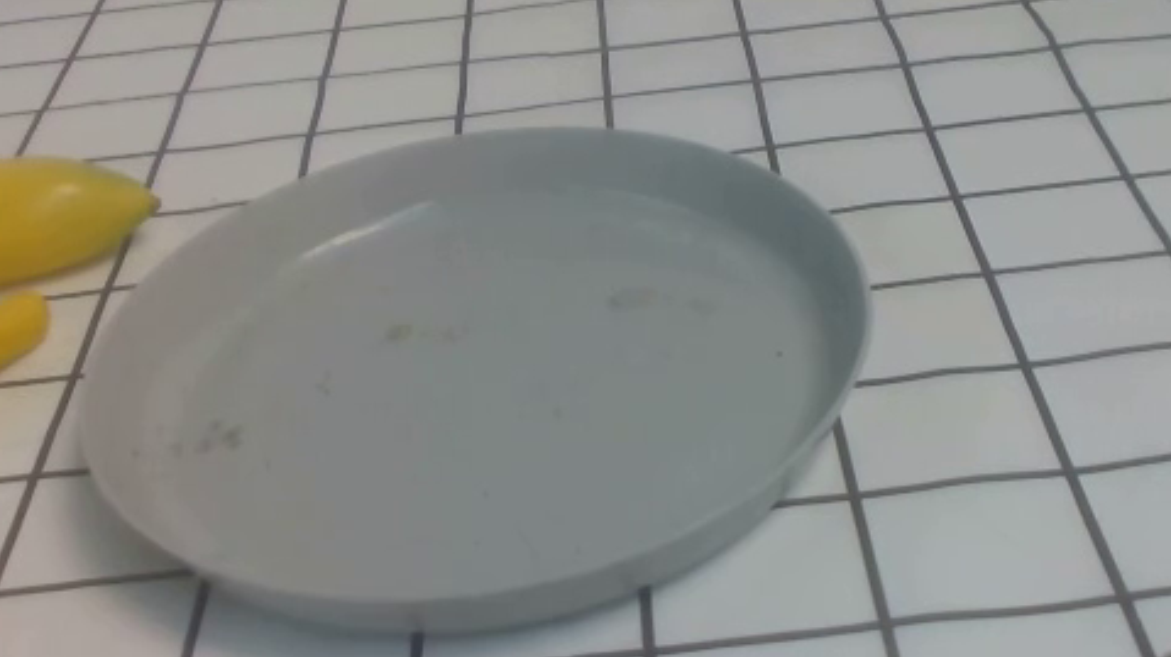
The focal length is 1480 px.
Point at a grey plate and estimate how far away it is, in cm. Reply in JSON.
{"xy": [490, 365], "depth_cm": 37.2}
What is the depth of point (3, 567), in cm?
33.4
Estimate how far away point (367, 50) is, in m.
0.528
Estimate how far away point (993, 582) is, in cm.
30.8
